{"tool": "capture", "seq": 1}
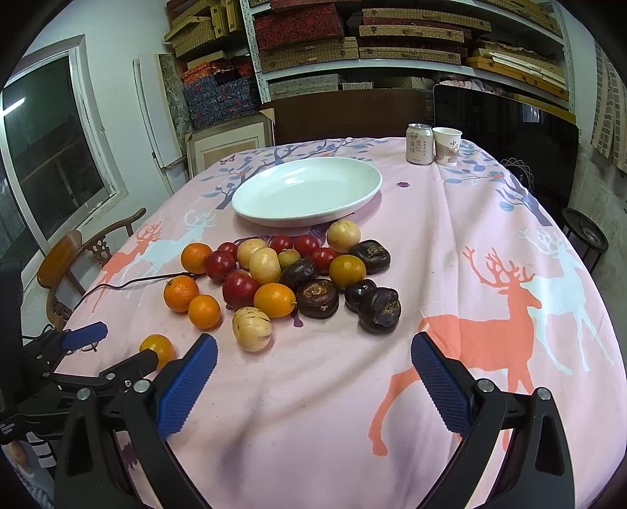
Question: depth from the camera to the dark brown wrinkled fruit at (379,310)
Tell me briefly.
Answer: Around 0.198 m.

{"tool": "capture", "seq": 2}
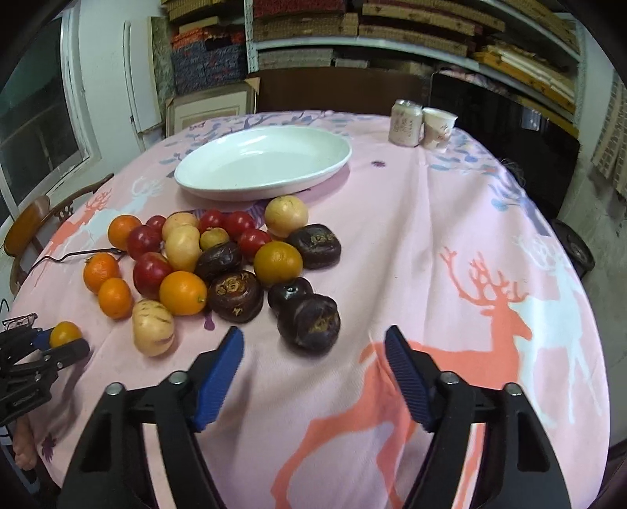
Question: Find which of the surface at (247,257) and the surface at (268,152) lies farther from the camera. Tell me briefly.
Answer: Probably the surface at (268,152).

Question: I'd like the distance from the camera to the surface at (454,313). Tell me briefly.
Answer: 0.167 m from the camera.

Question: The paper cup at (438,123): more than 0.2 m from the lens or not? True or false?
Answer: True

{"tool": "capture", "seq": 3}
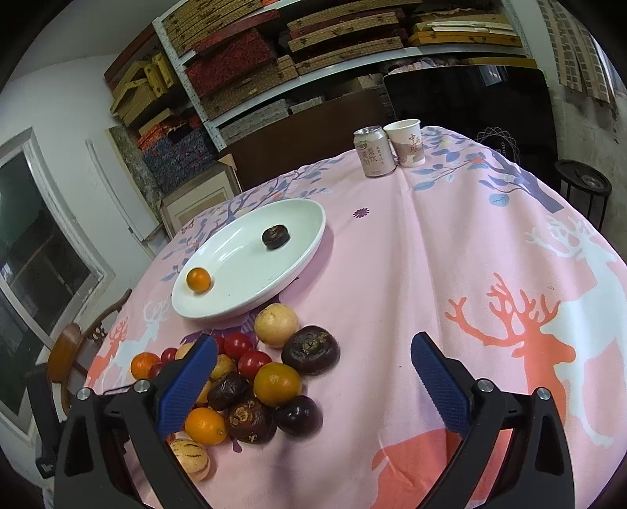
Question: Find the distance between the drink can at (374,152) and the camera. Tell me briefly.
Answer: Approximately 0.389 m.

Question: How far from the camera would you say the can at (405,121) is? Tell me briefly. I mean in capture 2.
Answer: Estimated at 0.378 m.

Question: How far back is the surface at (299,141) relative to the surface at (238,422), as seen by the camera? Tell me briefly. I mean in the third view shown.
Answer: Close to 0.921 m.

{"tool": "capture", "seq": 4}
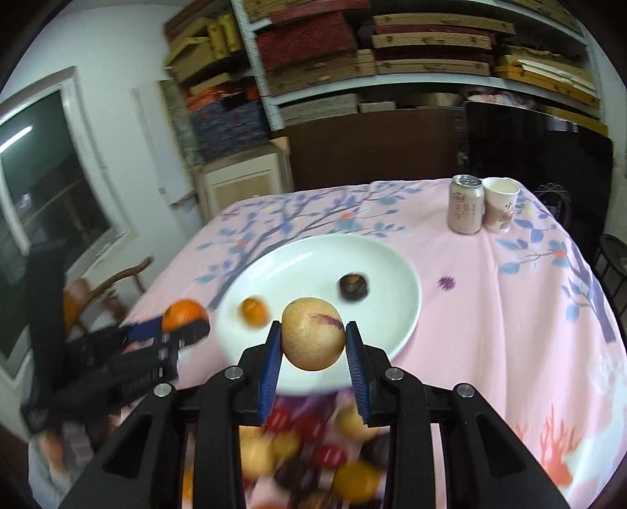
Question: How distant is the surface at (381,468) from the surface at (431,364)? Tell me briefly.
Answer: About 0.120 m, straight-line.

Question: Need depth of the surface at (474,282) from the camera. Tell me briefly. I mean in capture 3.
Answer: Roughly 0.172 m from the viewpoint.

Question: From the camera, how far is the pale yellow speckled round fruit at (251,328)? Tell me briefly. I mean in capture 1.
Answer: Depth: 0.195 m.

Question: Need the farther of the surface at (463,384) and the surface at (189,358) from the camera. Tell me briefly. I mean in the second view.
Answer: That would be the surface at (189,358).

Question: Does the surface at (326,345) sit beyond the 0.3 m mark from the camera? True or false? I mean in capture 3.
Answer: False

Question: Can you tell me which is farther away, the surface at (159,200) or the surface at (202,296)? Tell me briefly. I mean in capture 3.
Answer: I'd go with the surface at (159,200).

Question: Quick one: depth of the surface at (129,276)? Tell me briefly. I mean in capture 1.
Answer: Maybe 0.330 m.

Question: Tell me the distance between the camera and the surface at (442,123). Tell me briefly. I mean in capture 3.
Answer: Roughly 0.843 m.

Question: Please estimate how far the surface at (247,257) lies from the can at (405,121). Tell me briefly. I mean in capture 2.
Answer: Around 0.399 m.

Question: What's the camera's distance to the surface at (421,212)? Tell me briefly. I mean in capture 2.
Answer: I'd say 0.254 m.

